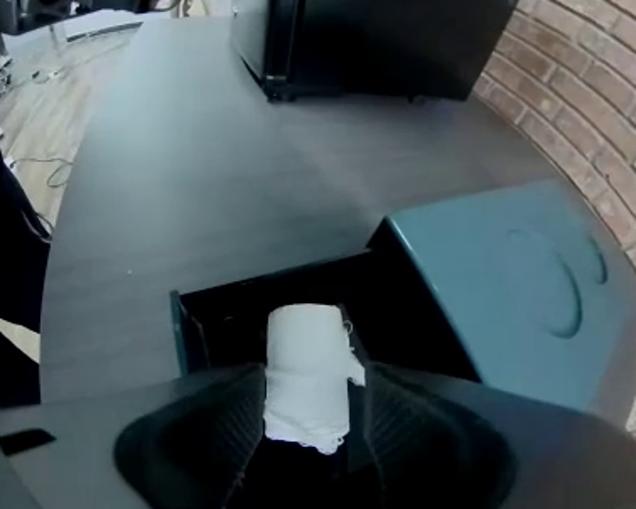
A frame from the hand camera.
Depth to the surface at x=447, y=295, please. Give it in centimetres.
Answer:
12
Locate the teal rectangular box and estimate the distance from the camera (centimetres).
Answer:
x=522, y=283, 13 cm
